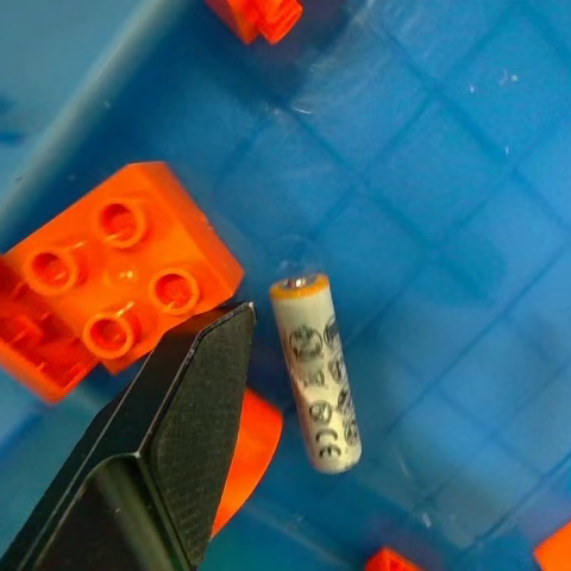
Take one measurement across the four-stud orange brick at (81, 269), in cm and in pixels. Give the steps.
True size ≈ 3.0 cm
Edge pixels: (49, 222), (141, 356)
Apparent size = √((141 − 49)² + (356 − 222)²) = 163 px
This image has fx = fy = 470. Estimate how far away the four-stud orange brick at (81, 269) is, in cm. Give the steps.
Depth = focal length × true size / apparent size = 470 × 3.0 / 163 = 8.7 cm
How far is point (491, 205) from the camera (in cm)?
11.9
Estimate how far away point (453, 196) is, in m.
0.117
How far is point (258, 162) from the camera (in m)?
0.107
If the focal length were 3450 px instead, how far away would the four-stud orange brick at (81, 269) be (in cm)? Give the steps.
Depth = focal length × true size / apparent size = 3450 × 3.0 / 163 = 63.5 cm
